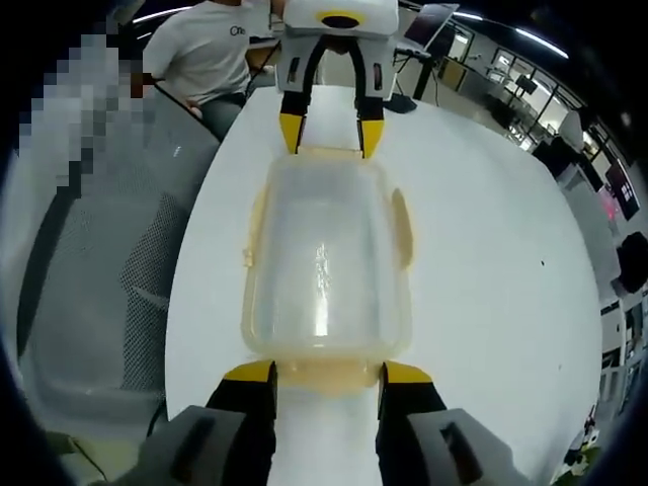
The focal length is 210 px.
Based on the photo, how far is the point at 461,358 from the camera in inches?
7.02

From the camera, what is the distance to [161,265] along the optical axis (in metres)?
0.21

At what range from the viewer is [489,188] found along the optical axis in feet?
1.00

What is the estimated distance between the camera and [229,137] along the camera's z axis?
296mm

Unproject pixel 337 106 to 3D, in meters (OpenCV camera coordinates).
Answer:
(0.027, -0.309, 0.361)

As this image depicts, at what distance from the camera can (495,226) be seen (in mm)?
263

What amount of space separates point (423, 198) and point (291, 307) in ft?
0.74

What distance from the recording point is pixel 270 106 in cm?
34.9

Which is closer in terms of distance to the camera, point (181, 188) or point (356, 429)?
point (356, 429)

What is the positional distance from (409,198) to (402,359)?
0.652 feet

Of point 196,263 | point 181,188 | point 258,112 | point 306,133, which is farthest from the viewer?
point 258,112

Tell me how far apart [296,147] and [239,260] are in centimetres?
12.8

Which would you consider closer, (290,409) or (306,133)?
(290,409)

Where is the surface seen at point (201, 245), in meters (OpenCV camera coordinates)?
(-0.137, -0.012, 0.210)

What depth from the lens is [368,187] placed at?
23.8 centimetres

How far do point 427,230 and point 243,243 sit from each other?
0.22 m

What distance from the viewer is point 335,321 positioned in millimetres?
167
